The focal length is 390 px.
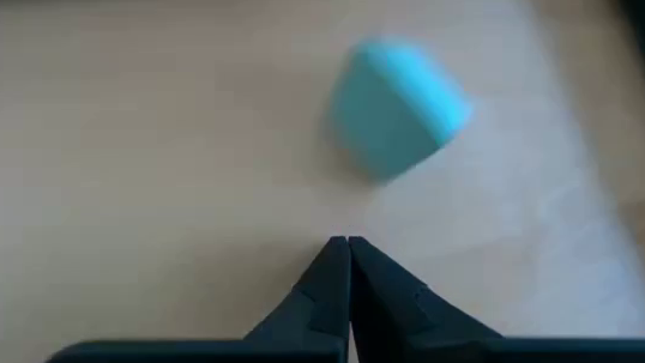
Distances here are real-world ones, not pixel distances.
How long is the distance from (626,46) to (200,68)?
0.177 meters

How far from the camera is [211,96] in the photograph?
0.125 meters

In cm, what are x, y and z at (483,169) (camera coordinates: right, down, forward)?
(5.7, -0.4, 13.9)

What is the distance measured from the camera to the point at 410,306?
0.067 metres

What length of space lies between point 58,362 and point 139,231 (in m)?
0.082

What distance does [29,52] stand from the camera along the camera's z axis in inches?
4.59

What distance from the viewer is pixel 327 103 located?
133mm

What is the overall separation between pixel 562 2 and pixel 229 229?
0.168 meters

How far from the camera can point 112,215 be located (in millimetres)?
110

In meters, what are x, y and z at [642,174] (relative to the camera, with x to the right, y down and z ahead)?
(0.124, -0.003, 0.154)

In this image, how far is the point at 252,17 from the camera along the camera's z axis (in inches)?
5.36

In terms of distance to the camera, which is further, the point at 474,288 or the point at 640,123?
the point at 640,123

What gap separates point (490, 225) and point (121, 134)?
0.124m

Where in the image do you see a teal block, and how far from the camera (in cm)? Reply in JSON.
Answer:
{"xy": [393, 108], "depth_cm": 10.8}

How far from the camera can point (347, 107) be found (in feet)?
0.401

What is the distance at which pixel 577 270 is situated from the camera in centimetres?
13.7

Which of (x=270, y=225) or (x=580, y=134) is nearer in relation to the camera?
(x=270, y=225)
